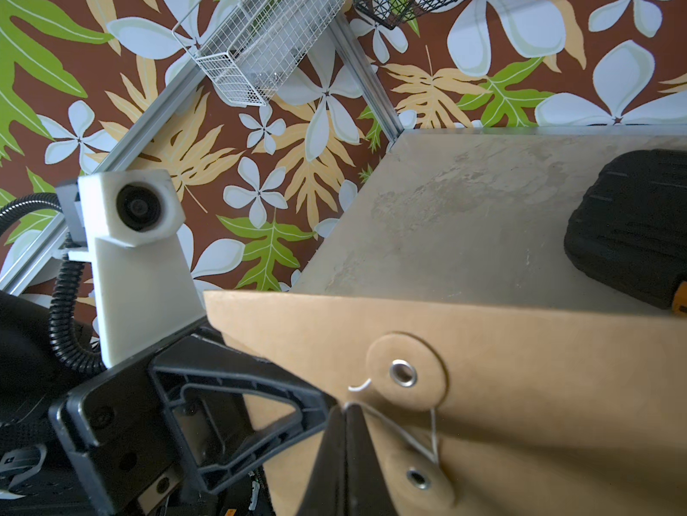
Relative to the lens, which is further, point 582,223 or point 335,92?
point 335,92

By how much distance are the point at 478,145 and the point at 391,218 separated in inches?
8.66

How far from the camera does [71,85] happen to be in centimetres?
44.3

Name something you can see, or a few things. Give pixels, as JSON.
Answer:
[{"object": "string", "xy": [411, 440]}]

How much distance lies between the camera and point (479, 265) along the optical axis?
455 mm

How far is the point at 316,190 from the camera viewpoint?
74.9cm

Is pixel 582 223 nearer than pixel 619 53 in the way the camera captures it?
Yes

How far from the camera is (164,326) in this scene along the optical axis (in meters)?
0.144

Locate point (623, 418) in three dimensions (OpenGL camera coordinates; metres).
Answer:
(0.060, -0.032, -0.062)

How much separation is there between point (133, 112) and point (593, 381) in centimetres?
65.2

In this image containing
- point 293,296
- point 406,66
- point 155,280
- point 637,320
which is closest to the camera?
point 637,320

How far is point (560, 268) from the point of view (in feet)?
1.260

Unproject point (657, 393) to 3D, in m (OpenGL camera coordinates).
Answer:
(0.063, -0.025, -0.057)

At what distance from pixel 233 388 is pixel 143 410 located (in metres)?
0.040

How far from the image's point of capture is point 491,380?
0.241 ft

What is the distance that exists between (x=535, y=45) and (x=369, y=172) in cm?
45.6

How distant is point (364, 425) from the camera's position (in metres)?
0.084

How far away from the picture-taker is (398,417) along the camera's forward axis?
0.093 meters
